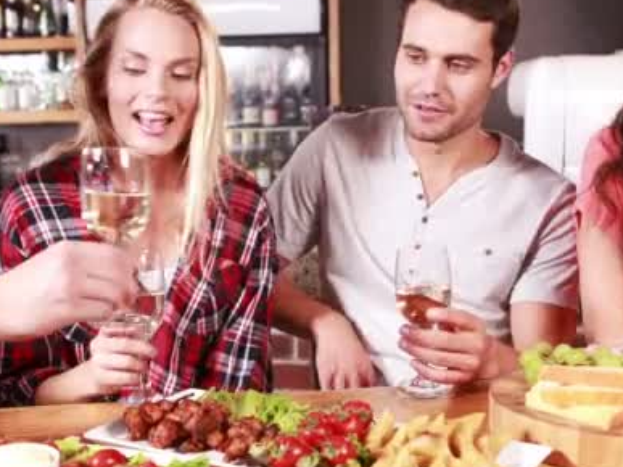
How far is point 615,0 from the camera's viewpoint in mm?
5405

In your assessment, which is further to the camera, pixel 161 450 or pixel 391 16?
pixel 391 16

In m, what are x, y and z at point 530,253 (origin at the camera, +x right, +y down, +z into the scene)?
(0.51, 0.05, 2.30)

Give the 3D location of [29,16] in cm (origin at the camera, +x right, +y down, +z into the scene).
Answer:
(-150, -115, 524)

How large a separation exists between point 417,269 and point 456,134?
79 centimetres

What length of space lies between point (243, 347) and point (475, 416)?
89 centimetres

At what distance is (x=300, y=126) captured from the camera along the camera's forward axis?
5.03 meters

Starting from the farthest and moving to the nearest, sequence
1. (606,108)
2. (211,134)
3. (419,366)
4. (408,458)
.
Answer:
(606,108)
(211,134)
(419,366)
(408,458)

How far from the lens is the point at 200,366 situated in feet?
6.82

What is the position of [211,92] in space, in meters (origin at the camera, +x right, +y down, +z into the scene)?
(-0.20, -0.29, 2.02)

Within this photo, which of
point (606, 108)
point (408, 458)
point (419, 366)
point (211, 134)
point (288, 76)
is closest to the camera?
point (408, 458)

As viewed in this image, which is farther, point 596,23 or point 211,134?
point 596,23

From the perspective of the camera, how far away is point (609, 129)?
228 centimetres

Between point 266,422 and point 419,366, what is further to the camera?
point 419,366

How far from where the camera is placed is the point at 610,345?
76.1 inches

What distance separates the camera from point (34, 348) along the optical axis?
193 cm

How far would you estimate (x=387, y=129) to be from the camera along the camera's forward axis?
241cm

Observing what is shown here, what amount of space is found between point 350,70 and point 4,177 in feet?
6.63

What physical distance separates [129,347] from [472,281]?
1081 mm

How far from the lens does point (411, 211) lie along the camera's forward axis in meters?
2.31

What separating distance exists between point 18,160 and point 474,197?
12.7ft

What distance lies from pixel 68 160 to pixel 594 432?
1274 millimetres

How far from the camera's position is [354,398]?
1562 mm
